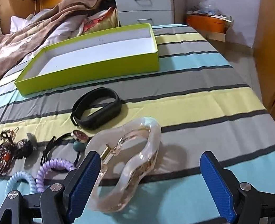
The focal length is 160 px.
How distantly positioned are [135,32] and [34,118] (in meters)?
0.265

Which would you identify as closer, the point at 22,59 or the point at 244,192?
the point at 244,192

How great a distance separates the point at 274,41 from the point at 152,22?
2.387ft

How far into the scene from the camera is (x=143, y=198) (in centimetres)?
12.4

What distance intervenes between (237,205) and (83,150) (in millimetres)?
149

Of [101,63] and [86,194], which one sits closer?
[86,194]

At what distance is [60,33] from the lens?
0.671 metres

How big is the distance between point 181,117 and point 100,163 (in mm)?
104

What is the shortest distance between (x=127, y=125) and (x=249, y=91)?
0.173m

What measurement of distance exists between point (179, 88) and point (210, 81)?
0.048 m

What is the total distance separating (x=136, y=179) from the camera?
4.90 inches

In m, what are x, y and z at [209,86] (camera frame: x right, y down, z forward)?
(0.095, -0.034, 0.200)

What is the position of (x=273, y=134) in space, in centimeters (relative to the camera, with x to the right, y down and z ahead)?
(15.3, 2.5, 13.5)

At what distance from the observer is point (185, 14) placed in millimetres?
1049

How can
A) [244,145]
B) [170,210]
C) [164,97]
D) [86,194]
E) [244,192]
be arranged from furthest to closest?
[164,97]
[244,145]
[170,210]
[86,194]
[244,192]

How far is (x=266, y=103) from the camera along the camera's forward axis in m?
0.642

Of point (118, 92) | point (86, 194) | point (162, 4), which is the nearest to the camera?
point (86, 194)

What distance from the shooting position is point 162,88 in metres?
0.211

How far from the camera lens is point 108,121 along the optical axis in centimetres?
18.6

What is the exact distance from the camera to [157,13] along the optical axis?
84.1cm

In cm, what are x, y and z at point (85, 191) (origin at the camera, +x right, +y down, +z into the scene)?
(-3.1, 4.5, 8.2)

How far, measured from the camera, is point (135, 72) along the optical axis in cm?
24.1

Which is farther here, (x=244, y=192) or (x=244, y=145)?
(x=244, y=145)
